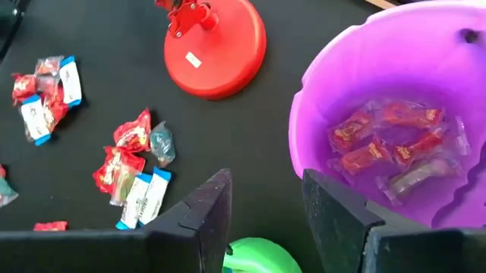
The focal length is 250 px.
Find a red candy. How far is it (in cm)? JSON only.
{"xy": [24, 86], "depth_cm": 45.1}
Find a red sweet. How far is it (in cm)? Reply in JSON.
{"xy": [120, 158], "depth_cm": 38.2}
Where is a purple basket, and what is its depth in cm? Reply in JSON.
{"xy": [402, 57], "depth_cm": 21.8}
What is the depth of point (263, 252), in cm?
24.0
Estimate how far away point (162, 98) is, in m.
0.382
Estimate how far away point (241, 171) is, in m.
0.335
